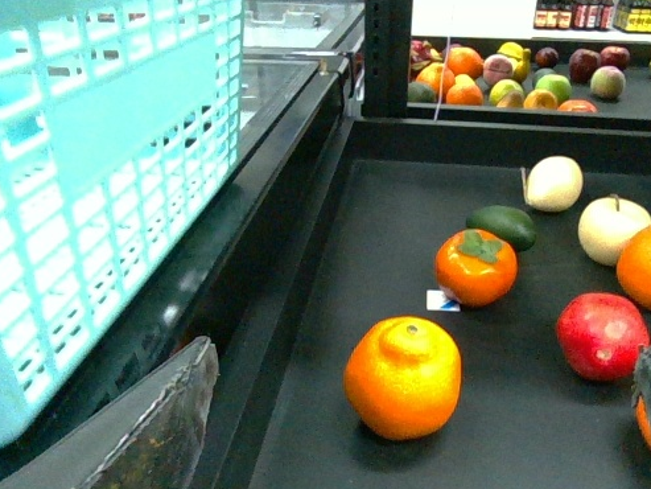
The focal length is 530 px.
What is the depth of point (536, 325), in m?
0.582
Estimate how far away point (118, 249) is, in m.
0.292
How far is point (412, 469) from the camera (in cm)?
42.7
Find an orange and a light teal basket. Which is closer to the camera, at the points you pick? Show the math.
Orange: at (403, 368), depth: about 41.7 cm
Light teal basket: at (98, 57), depth: about 25.1 cm
Comparison: 25.1 < 41.7
Answer: light teal basket
